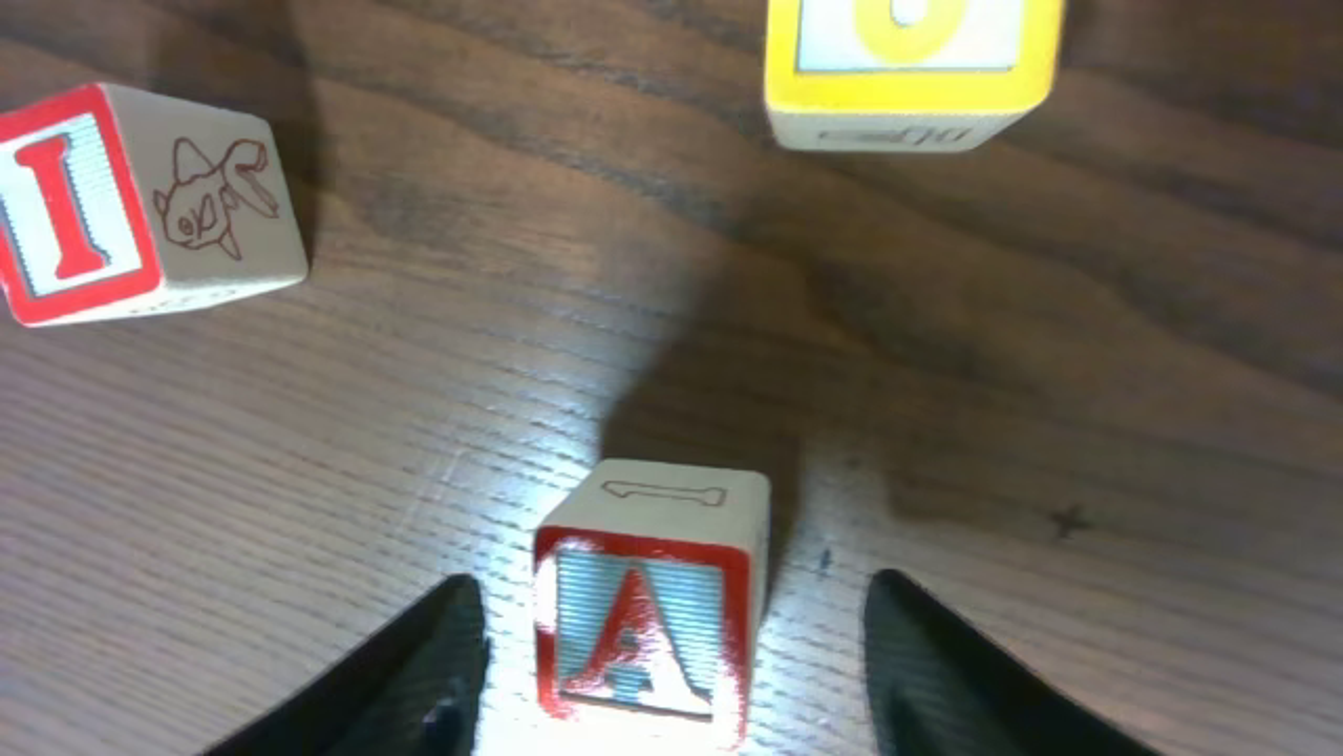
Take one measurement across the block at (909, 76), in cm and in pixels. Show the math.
Physical size ≈ 2.9 cm
Endpoints: (766, 76), (1052, 76)
Size in the image = 1052 − 766 = 286 px
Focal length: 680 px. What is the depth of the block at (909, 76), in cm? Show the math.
Distance from the camera = focal length × physical size ÷ size in the image = 680 × 2.9 ÷ 286 = 6.9 cm
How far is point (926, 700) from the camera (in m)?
0.06
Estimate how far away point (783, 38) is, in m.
0.07
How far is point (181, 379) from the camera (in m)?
0.14
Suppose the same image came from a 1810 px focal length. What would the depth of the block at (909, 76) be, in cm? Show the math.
Distance from the camera = focal length × physical size ÷ size in the image = 1810 × 2.9 ÷ 286 = 18.4 cm
